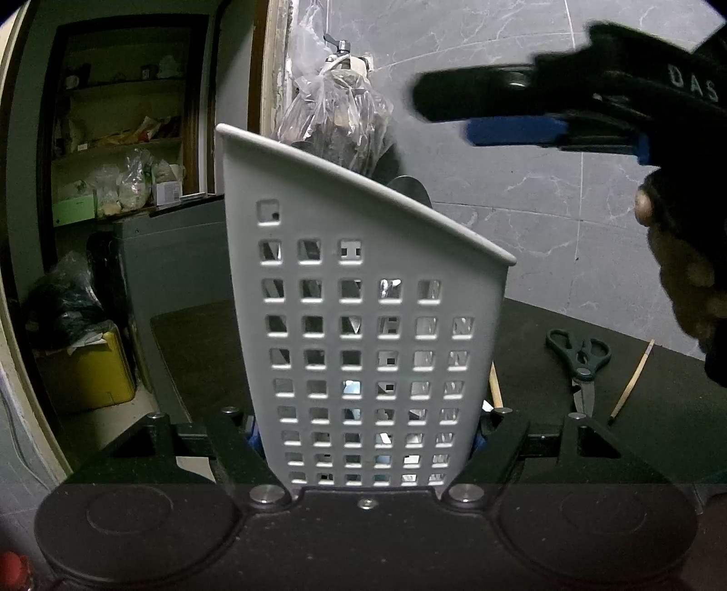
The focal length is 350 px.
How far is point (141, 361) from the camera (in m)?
1.054
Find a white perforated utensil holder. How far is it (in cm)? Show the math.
Location: (373, 328)
Edge pixels: (235, 309), (500, 304)
Apparent size = sqrt((500 - 235)^2 + (309 - 304)^2) = 265 px
Physical size ≈ 7.2 cm
Distance from the camera = focal length * physical size / apparent size = 350 * 7.2 / 265 = 9.5 cm
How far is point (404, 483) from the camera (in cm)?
10.7
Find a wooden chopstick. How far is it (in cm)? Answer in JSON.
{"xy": [634, 378], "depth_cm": 26.6}
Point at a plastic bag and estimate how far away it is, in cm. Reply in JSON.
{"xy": [336, 114], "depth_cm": 49.1}
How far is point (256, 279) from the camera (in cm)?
8.6
